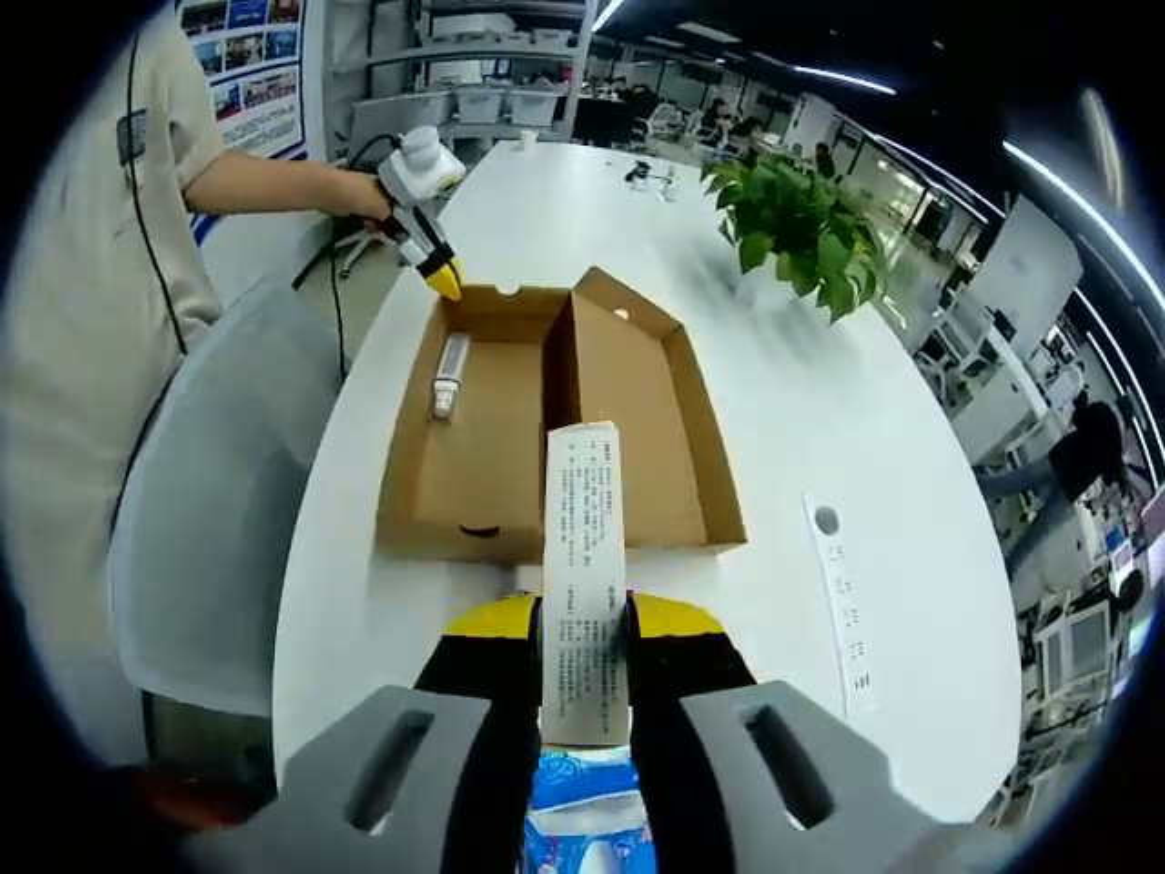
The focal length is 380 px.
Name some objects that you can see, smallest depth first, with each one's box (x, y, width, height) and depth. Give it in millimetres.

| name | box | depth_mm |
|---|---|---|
| white power strip | [803, 495, 73, 224] | 394 |
| open cardboard box | [377, 268, 369, 295] | 474 |
| green potted plant | [701, 157, 187, 165] | 474 |
| white storage bin | [510, 89, 51, 38] | 1647 |
| metal shelf | [439, 122, 127, 20] | 1675 |

